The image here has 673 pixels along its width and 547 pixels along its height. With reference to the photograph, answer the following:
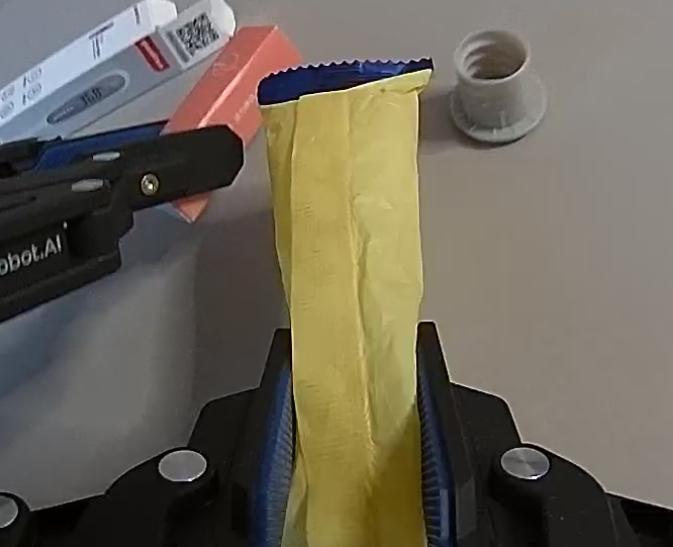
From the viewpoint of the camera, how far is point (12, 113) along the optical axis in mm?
248

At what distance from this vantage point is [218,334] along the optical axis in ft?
0.65

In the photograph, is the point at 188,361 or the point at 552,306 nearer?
the point at 552,306

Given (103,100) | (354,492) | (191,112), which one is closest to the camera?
(354,492)

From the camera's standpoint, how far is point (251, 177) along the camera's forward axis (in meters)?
0.22

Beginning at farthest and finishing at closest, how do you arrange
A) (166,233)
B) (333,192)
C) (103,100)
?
1. (103,100)
2. (166,233)
3. (333,192)

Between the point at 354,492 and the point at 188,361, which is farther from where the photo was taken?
the point at 188,361

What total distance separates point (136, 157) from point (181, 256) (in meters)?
0.07

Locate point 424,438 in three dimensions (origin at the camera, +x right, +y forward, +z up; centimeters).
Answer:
(1.4, 9.5, -2.6)

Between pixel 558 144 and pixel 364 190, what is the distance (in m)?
0.10

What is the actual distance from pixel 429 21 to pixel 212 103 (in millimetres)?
102

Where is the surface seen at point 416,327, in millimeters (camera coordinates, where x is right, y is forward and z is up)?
(15, 119, -10)

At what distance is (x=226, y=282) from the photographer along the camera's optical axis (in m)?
0.20

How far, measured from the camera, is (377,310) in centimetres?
11.2

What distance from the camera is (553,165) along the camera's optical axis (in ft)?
0.61

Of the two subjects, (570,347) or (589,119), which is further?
(589,119)

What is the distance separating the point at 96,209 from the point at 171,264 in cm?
9.8

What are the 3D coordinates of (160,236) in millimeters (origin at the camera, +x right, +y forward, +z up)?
(-65, 223, 13)

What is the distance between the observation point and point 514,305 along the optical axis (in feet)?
0.56

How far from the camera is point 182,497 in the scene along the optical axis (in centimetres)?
7.6

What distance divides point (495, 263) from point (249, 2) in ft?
0.58

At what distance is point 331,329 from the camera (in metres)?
0.11

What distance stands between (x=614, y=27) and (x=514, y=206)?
0.09 meters
